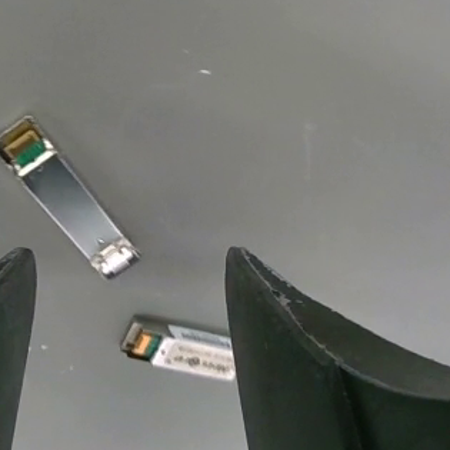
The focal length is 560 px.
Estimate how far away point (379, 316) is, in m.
0.229
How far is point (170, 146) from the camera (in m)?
0.172
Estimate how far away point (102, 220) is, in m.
0.177
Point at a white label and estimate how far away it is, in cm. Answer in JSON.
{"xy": [202, 359], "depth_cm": 20.9}
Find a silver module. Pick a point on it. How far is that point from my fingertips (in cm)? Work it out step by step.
Where the fingertips would meet: pixel (128, 267), depth ≈ 14.9 cm
Silver module: pixel (33, 157), depth ≈ 16.3 cm
Ahead = object depth − fingertip depth = 16.3 − 14.9 = 1.4 cm
Right of the fingertips ≈ -2.8 cm
Down from the fingertips ≈ -3.0 cm
Straight-line distance = √(ahead² + right² + down²) = √(1.4² + (-2.8)² + (-3.0)²) = 4.3 cm
